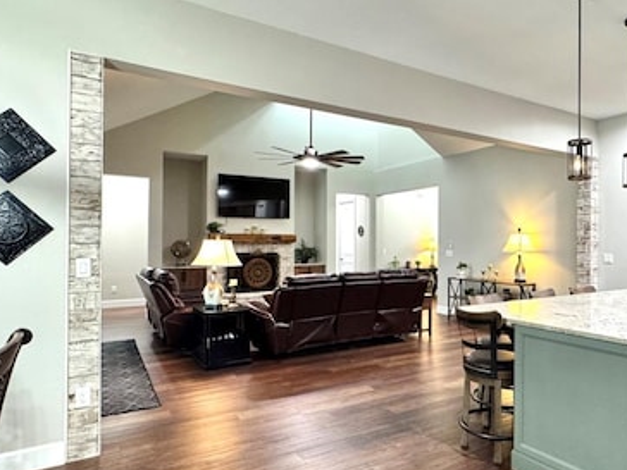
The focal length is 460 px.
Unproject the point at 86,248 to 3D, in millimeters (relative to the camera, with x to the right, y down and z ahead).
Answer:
(-1362, 92, 3132)

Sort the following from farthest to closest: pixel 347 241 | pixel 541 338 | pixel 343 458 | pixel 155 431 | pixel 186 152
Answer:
pixel 347 241, pixel 186 152, pixel 155 431, pixel 343 458, pixel 541 338

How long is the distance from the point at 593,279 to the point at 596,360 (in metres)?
3.92

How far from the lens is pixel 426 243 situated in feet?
38.6

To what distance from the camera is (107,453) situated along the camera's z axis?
10.4 feet

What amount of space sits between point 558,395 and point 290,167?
9261mm

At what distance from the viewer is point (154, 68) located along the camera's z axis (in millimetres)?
3276

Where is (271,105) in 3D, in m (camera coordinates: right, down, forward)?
(-0.84, -2.91, 10.77)

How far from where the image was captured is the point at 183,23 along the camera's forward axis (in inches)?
132

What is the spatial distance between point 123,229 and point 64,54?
7.75 meters

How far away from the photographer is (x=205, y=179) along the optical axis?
10.4 m

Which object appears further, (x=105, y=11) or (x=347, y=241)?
(x=347, y=241)

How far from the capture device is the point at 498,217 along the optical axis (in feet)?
24.2

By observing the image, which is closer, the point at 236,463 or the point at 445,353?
the point at 236,463

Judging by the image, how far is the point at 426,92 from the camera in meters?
4.30

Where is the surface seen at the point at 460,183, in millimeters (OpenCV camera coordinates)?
(2769, -950, 8173)

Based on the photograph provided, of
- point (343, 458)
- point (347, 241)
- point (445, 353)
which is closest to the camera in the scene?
point (343, 458)

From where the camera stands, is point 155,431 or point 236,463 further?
point 155,431

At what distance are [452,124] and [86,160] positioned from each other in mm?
3131

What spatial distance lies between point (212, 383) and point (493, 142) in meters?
3.88

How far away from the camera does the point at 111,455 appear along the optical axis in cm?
315

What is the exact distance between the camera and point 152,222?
33.6 feet

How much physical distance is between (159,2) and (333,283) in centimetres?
328
